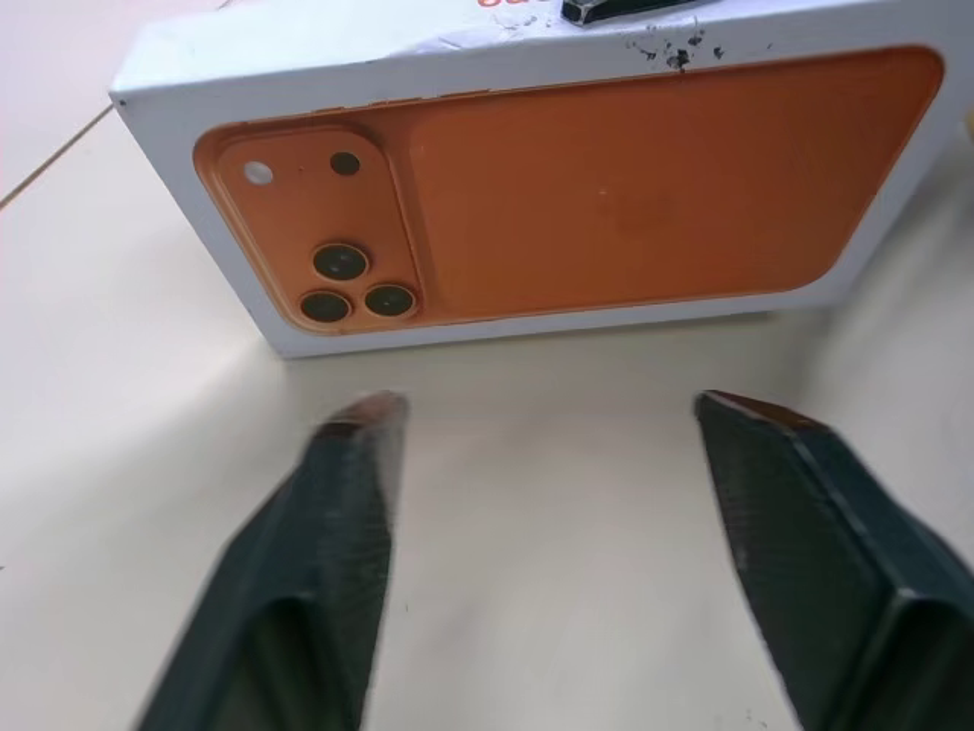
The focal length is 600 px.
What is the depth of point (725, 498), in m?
0.093
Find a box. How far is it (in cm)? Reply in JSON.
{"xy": [417, 171], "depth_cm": 13.9}
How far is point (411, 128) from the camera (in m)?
0.129
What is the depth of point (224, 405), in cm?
19.0
